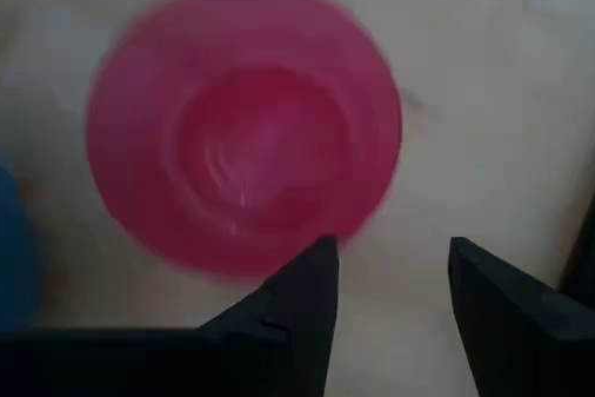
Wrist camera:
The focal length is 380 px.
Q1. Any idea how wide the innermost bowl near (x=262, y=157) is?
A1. Approximately 8.2 cm.

